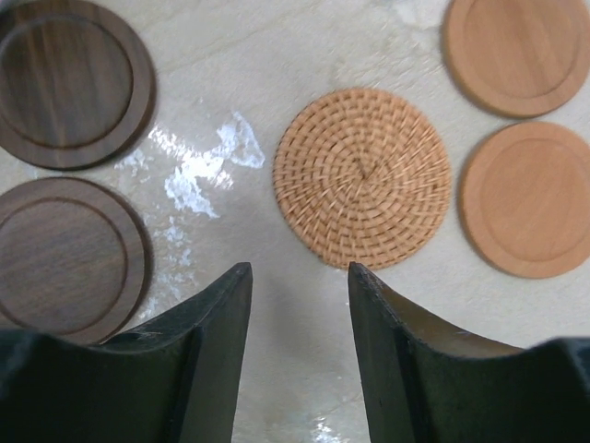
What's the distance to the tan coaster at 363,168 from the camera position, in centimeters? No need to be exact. It's 20 cm away.
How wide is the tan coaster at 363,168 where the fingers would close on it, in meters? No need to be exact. Best guess: 0.10 m.
